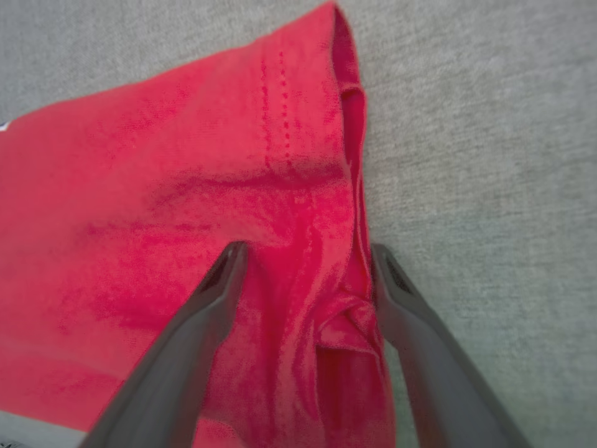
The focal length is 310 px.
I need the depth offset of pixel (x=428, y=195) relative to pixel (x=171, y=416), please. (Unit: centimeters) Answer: Pixel (x=428, y=195) is farther by 3.0 cm.
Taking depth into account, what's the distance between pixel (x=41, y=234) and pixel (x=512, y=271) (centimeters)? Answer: Around 18.7 cm, point to point.
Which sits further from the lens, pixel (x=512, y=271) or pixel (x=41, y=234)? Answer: pixel (x=41, y=234)
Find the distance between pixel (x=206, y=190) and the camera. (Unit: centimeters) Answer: 10.2 cm, roughly.
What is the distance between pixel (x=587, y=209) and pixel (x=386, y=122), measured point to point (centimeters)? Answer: Looks like 5.6 cm.
